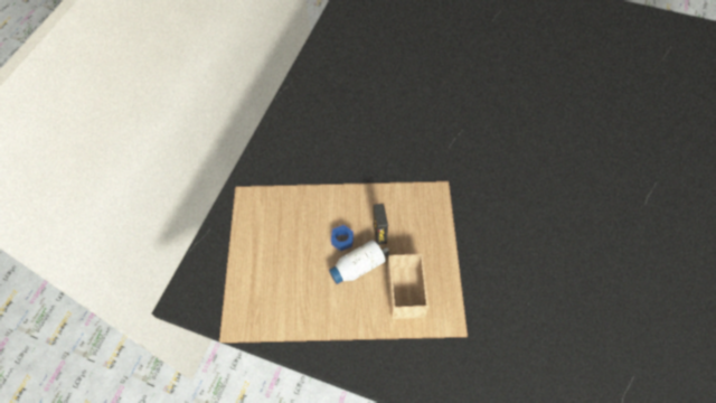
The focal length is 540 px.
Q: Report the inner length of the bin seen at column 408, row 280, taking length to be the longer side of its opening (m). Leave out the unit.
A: 0.09
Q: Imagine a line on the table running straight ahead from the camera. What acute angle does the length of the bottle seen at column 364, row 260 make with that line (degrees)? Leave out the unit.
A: 60
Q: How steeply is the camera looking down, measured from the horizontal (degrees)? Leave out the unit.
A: 61
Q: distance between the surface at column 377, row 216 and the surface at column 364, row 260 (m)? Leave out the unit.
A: 0.08
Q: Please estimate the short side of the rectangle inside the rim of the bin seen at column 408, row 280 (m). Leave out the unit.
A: 0.05
